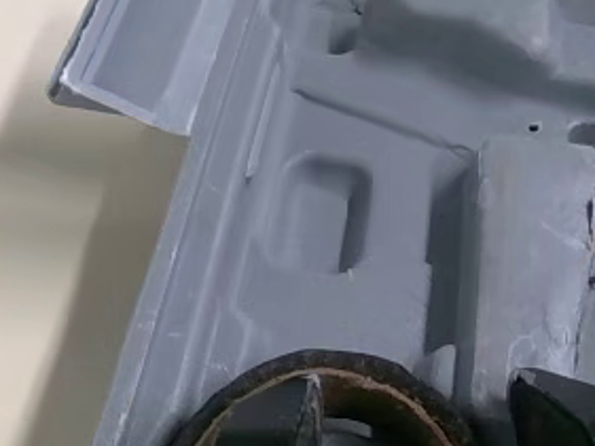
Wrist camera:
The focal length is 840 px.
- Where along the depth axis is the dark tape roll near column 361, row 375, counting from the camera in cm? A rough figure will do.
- 10 centimeters
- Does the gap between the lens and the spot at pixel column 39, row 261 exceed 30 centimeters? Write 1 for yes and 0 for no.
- 0
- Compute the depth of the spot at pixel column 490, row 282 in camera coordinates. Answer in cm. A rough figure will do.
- 11 centimeters
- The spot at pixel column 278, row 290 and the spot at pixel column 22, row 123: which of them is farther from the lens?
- the spot at pixel column 22, row 123
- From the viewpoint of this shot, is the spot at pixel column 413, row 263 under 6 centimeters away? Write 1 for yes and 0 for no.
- 0
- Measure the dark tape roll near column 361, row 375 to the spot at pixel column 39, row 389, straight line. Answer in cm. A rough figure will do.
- 5 centimeters
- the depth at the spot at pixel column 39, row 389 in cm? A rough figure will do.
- 12 centimeters
